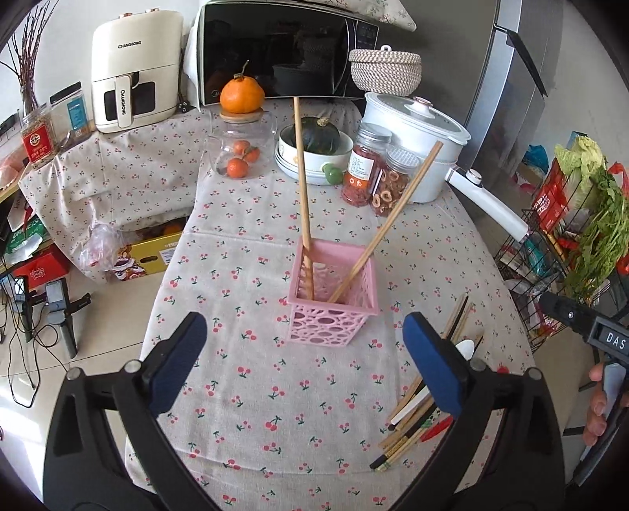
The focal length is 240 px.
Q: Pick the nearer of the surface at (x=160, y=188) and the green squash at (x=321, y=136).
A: the green squash at (x=321, y=136)
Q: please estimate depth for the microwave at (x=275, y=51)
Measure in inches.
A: 15.9 inches
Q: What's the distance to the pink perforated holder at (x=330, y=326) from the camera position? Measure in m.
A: 0.223 meters
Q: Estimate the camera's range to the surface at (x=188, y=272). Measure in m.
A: 0.300 meters
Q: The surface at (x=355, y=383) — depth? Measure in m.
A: 0.234 meters
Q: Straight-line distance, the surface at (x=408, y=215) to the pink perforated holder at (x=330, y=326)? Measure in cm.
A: 31.8 centimeters
